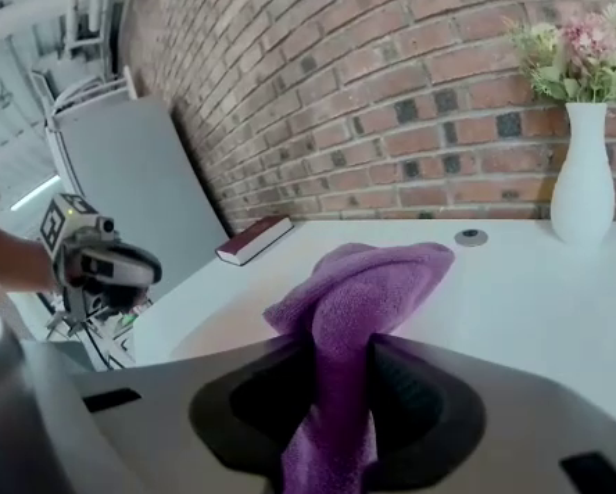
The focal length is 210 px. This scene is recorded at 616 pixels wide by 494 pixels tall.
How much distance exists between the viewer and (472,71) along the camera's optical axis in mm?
212

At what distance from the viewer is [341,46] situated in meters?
0.321

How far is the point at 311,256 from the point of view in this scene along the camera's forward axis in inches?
19.47

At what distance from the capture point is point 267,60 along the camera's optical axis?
1.463 ft

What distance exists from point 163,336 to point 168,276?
57.8cm

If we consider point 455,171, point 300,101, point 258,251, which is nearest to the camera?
point 455,171

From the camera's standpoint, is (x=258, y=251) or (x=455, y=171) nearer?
(x=455, y=171)

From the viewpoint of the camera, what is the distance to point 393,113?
0.346 metres

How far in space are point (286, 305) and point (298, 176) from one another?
573mm

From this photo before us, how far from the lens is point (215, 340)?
37.3 cm

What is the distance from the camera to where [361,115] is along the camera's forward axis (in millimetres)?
393

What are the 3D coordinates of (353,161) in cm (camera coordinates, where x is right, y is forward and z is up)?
(10.7, 47.6, 20.9)

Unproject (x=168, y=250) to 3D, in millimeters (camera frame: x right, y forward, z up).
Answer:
(-667, 932, -24)

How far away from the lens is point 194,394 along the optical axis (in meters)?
0.052

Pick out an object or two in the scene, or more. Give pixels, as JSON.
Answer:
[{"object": "brick wall", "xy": [447, 40]}]

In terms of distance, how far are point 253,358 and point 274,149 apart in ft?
2.167

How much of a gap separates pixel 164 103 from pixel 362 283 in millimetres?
1272

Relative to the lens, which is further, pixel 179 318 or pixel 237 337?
pixel 179 318
